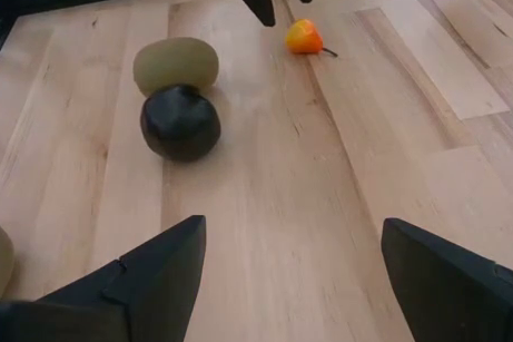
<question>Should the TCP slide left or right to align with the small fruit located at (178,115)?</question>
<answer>left</answer>
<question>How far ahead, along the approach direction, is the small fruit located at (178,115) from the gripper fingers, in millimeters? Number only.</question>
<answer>149</answer>
